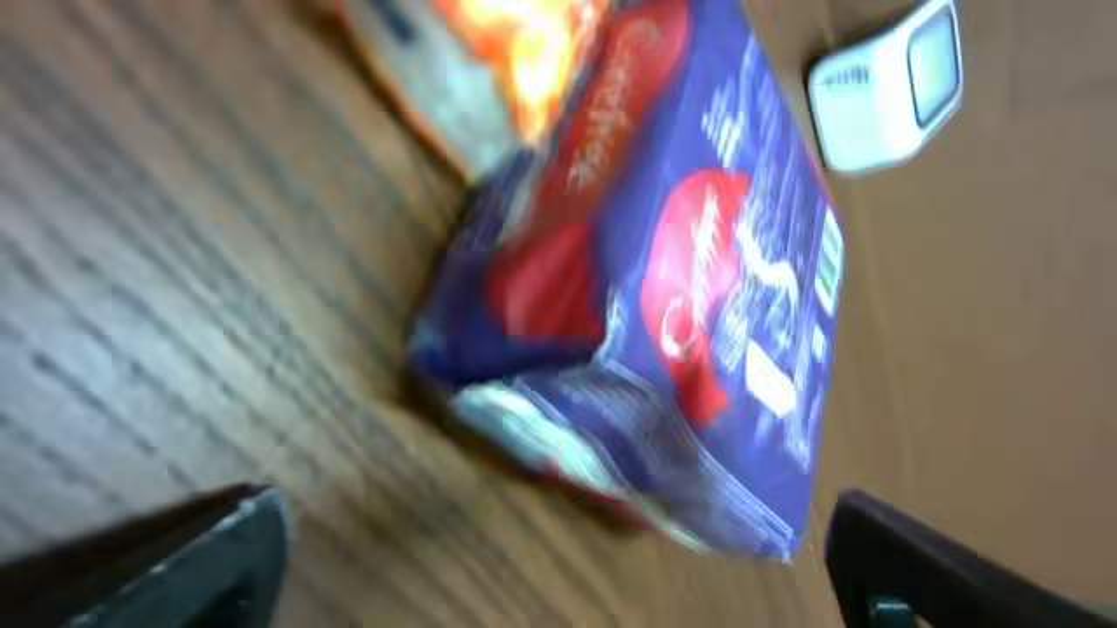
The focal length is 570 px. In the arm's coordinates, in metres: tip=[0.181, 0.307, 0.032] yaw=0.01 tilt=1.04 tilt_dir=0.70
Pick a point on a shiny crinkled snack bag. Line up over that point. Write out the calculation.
Shiny crinkled snack bag: pixel (622, 342)
Where the gripper would land: (396, 493)
Error right in the image ≈ 0.008 m
Error up in the image ≈ 0.030 m
Image right, in the arm's axes = (cos(yaw), sin(yaw)) = (cos(0.01), sin(0.01)) = (1.000, 0.010)
Image up, in the arm's axes = (-sin(yaw), cos(yaw)) = (-0.010, 1.000)
Move = error right * image right + error up * image up = 0.008 * (1.000, 0.010) + 0.030 * (-0.010, 1.000) = (0.008, 0.030) m
Goal = tip + move = (0.181, 0.307) + (0.008, 0.030) = (0.189, 0.337) m
Length of the move = sqrt(0.008^2 + 0.030^2) = 0.031 m
Lined up before moving (within 0.02 m)? 0.031 >= 0.02, so no
